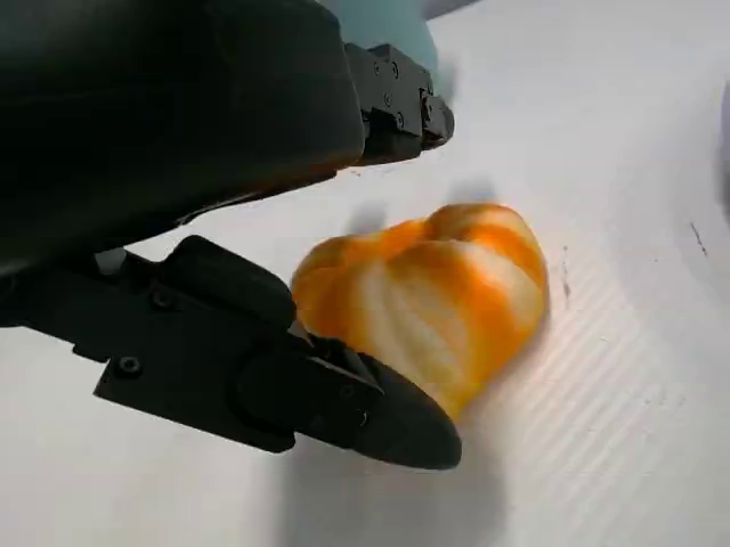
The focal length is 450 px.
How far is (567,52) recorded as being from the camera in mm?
244

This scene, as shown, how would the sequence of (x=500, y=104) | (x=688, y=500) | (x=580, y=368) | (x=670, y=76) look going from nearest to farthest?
(x=688, y=500)
(x=580, y=368)
(x=670, y=76)
(x=500, y=104)

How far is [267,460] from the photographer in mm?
186

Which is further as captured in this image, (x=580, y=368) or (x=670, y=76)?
(x=670, y=76)

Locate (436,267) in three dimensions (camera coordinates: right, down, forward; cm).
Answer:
(2.0, -0.3, 14.1)

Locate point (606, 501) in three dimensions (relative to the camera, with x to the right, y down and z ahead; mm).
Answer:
(63, 61, 120)

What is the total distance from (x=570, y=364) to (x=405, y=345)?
0.058 metres

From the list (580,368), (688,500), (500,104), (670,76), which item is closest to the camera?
(688,500)

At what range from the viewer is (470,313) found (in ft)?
0.444

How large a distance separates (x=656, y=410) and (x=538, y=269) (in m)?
0.054

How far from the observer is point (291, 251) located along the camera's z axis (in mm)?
271

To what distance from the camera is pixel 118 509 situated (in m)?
0.213

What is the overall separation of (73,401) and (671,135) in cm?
36.9

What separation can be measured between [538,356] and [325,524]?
3.74 inches

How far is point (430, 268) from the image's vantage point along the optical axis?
0.464 ft

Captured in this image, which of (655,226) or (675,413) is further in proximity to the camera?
(655,226)

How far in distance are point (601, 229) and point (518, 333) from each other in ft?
0.206

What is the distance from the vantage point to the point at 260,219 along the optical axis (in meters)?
0.316

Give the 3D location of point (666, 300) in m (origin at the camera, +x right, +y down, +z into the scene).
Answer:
(0.095, 0.008, 0.143)

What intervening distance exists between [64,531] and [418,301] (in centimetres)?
22.4

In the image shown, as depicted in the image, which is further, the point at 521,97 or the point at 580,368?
the point at 521,97

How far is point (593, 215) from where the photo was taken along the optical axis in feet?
0.577

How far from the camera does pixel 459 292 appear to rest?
136mm
